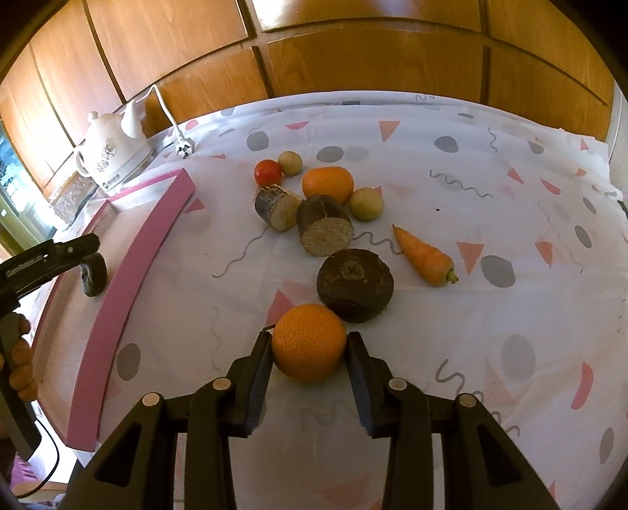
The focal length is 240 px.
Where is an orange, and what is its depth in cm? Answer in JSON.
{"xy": [309, 342], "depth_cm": 10.2}
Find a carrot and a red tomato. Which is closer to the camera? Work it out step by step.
Carrot: at (426, 257), depth ≈ 13.3 cm
Red tomato: at (268, 173), depth ≈ 20.9 cm
Depths: 13.3 < 20.9
Answer: carrot
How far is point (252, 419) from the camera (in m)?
0.068
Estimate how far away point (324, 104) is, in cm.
32.7
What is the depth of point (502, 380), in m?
0.092
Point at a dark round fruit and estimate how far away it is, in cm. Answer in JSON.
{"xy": [355, 285], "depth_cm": 12.5}
